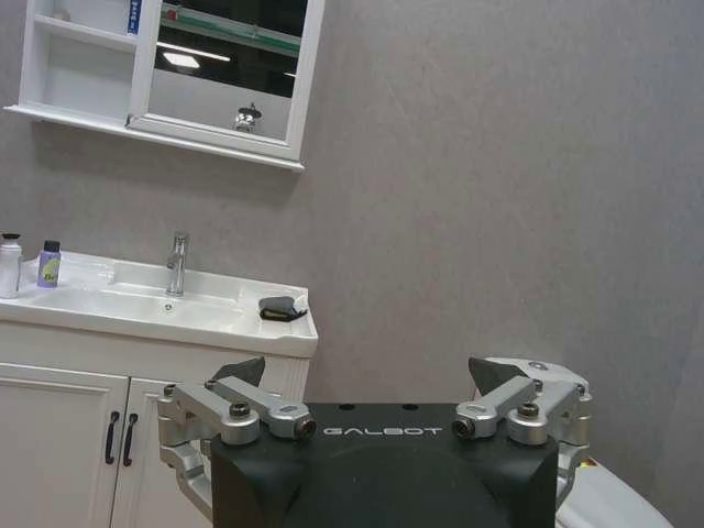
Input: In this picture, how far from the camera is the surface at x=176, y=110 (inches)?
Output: Around 46.9 inches
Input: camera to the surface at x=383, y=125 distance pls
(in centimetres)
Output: Around 137.4 centimetres
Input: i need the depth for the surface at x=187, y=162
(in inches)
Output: Around 50.9 inches
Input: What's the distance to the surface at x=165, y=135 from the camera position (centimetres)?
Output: Around 117.4 centimetres
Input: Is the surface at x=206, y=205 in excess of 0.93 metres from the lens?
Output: Yes
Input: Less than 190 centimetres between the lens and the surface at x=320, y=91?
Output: Yes
